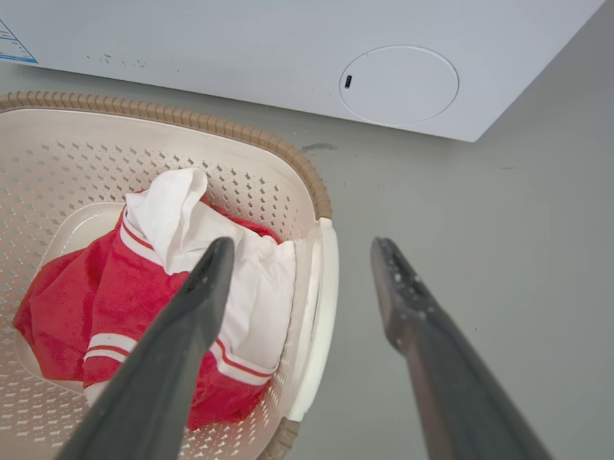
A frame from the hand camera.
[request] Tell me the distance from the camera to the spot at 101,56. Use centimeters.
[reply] 36.8
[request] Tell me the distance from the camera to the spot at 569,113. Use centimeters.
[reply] 47.9
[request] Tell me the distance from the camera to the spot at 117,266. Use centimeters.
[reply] 28.1
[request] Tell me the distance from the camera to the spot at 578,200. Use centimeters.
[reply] 43.1
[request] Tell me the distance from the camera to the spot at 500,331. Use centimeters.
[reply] 36.8
